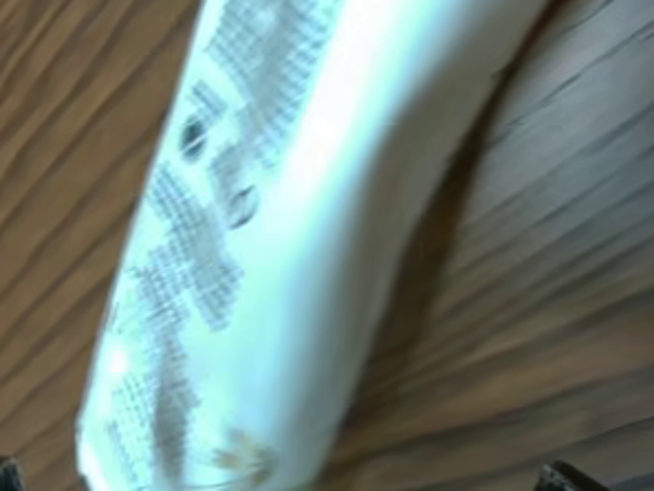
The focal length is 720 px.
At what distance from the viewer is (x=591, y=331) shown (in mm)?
124

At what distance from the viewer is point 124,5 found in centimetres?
15.1

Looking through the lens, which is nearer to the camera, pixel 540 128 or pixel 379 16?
pixel 379 16

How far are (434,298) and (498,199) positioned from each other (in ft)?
0.072

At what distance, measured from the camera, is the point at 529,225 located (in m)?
0.125

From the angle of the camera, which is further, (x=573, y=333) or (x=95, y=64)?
(x=95, y=64)

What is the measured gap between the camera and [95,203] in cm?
16.5

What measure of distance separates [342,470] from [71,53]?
110mm

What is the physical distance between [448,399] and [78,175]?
3.85 inches

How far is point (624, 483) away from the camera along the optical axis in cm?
12.7

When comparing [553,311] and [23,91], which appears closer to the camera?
[553,311]

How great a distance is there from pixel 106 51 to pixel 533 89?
9.2cm

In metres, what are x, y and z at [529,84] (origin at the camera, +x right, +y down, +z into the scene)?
(0.033, -0.027, 0.120)

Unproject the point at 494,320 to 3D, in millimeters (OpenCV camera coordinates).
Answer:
(30, 13, 131)

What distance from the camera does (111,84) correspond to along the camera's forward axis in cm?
15.6

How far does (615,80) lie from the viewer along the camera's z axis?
0.377ft

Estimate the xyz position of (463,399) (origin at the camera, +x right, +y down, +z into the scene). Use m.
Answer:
(0.025, 0.029, 0.136)

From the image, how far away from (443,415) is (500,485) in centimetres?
1.6

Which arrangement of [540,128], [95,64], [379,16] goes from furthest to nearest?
[95,64] → [540,128] → [379,16]

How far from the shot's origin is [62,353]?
17.9 cm

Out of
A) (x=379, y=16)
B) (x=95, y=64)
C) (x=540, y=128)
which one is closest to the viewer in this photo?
(x=379, y=16)

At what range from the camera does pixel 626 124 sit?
0.116 m

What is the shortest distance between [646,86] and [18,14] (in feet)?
0.445
